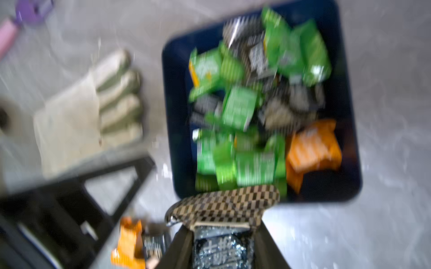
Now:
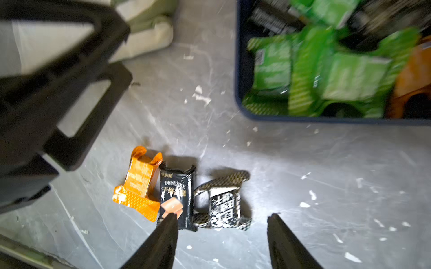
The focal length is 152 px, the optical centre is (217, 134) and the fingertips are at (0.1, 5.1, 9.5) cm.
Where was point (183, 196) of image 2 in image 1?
[159, 255]
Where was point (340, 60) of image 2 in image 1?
[240, 157]
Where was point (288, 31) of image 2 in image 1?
[215, 128]
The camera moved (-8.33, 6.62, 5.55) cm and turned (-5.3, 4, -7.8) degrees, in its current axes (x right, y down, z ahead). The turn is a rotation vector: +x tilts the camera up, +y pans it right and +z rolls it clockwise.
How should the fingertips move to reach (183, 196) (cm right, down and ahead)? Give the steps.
In image 1: (159, 255)
Lens distortion: small
With the camera's turn undone = (159, 255) rotated by (5.3, -4, 7.8) degrees = (136, 228)
Shift in x = 136 − 183 = -47 px
Pixels from centre = 136 − 217 = -81 px
Depth = (focal length × move right − pixels from centre × move ahead) ÷ shift = (152 × (-8.33) − (-81) × 5.55) ÷ (-47) = (-1266.16 − (-449.55)) ÷ (-47) = -816.61 ÷ (-47) = 17.4 cm
Right of the camera ≈ -4.0 cm
Down from the camera ≈ 6.7 cm
From the fingertips = (right, down, depth) − fingertips = (-4.0, 6.7, 17.4) − (0.1, 5.1, 9.5) = (-4.1, 1.6, 7.9) cm
Between the fingers? no
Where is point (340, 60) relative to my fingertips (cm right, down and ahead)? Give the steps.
In image 1: (240, 157)
Lens distortion: small
With the camera's turn undone = (240, 157) rotated by (5.3, -4, 7.8) degrees = (227, 145)
Shift in x = 227 − 340 = -113 px
Pixels from centre = 227 − 217 = 10 px
Depth = (focal length × move right − pixels from centre × move ahead) ÷ shift = (152 × (-8.33) − 10 × 5.55) ÷ (-113) = (-1266.16 − 55.5) ÷ (-113) = -1321.66 ÷ (-113) = 11.7 cm
Right of the camera ≈ 9.5 cm
Down from the camera ≈ -5.5 cm
From the fingertips = (right, down, depth) − fingertips = (9.5, -5.5, 11.7) − (0.1, 5.1, 9.5) = (9.4, -10.6, 2.2) cm
Between the fingers? no
